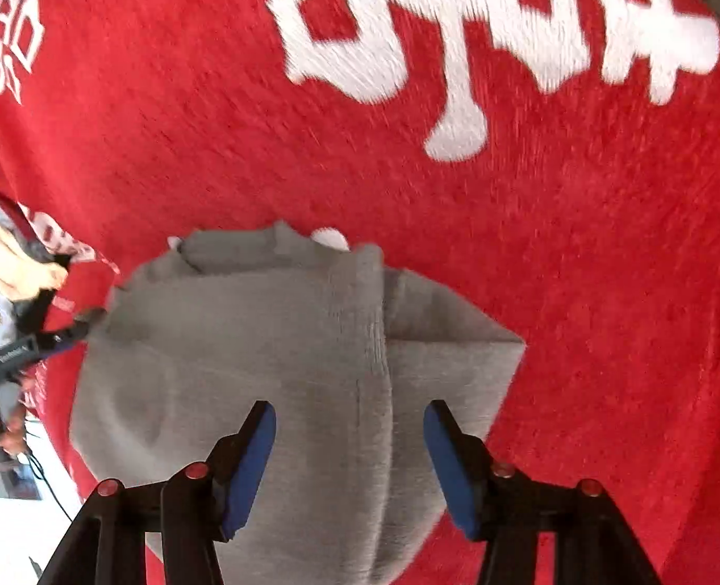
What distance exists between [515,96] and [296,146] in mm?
129

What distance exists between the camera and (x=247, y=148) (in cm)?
19.4

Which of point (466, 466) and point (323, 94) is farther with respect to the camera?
point (323, 94)

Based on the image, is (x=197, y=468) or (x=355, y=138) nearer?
(x=197, y=468)

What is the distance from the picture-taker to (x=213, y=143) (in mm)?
193

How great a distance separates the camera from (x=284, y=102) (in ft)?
0.510

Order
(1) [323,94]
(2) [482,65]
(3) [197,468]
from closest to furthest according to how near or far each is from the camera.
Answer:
1. (3) [197,468]
2. (2) [482,65]
3. (1) [323,94]

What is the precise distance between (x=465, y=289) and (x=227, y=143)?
190 millimetres

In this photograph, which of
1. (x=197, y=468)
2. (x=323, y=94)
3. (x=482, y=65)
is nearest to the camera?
(x=197, y=468)

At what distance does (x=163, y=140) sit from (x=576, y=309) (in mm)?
318

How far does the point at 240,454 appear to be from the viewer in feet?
0.275

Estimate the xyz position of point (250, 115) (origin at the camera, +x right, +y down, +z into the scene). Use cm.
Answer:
(-6.5, -11.0, 16.7)

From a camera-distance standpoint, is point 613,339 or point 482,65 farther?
point 613,339

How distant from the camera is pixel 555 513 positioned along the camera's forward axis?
0.189 feet

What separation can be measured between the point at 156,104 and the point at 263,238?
0.144 metres

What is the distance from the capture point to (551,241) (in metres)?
0.170

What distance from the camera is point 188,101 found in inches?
6.42

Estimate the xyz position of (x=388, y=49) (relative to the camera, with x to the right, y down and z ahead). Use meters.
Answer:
(0.013, -0.110, 0.115)

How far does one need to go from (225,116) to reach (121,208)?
24.3 centimetres

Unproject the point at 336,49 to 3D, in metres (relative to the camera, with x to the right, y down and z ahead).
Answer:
(-0.010, -0.116, 0.120)

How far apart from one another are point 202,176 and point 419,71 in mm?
187

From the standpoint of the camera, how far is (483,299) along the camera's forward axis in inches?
7.96

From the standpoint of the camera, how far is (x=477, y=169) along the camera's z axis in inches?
6.26
